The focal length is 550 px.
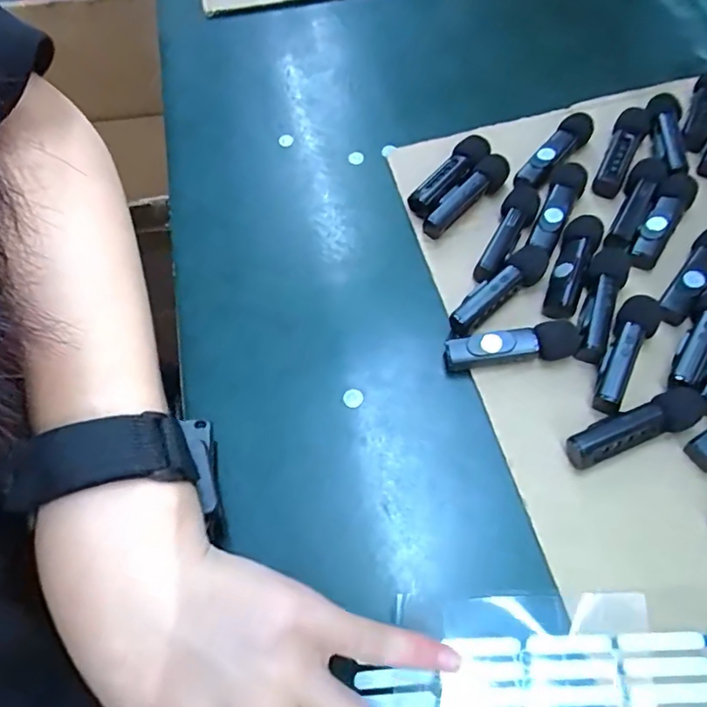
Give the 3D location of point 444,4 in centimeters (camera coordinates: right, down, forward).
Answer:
(7.6, -29.2, 46.3)

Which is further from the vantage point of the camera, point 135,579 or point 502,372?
point 502,372

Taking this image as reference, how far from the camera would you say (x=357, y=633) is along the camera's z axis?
19.2 cm

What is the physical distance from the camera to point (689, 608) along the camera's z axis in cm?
22.8

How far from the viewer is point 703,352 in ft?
0.883

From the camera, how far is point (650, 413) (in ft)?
0.839

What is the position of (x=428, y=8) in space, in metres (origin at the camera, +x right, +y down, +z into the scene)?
(0.062, -0.287, 0.459)

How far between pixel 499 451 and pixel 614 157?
0.195 meters

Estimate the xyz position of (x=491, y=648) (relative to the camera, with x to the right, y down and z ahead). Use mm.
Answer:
(57, 121, 227)

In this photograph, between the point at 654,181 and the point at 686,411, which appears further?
the point at 654,181

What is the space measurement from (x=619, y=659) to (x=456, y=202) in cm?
23.7

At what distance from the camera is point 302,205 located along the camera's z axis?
0.370 m

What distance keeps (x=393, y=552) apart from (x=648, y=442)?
0.431ft

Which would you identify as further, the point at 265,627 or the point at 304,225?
the point at 304,225

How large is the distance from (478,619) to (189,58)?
0.449m

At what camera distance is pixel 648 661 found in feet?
0.722

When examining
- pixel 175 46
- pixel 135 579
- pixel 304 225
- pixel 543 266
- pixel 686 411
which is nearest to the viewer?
pixel 135 579

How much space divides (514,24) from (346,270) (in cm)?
29.8

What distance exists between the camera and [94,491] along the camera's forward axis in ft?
0.592

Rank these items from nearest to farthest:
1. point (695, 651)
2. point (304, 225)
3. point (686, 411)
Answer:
point (695, 651)
point (686, 411)
point (304, 225)

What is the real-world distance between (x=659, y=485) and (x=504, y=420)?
7.4 cm

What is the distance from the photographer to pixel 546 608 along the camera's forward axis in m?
0.230

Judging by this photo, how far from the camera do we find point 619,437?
0.825 ft
